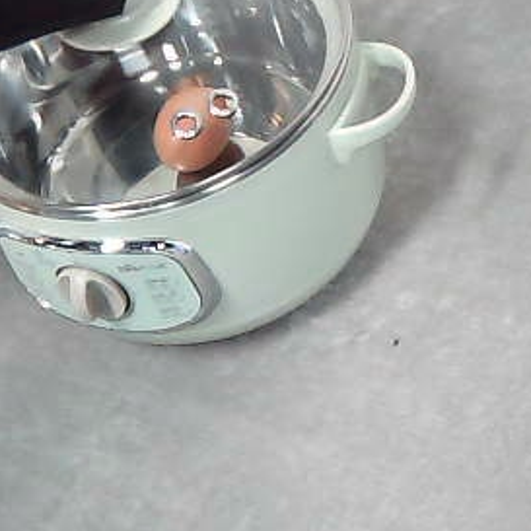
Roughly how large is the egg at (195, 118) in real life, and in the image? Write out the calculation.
Real size ≈ 5.5 cm
Endpoints: (182, 172), (204, 85)
Apparent size = √((204 - 182)² + (172 - 85)²) = 90 px
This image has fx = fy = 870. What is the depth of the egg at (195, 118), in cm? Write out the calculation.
Depth = focal length × real size / apparent size = 870 × 5.5 / 90 = 53.2 cm
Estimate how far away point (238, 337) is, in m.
0.548
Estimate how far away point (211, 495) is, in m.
0.497
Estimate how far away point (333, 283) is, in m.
0.559
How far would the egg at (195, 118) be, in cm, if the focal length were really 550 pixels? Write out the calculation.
Depth = focal length × real size / apparent size = 550 × 5.5 / 90 = 33.6 cm
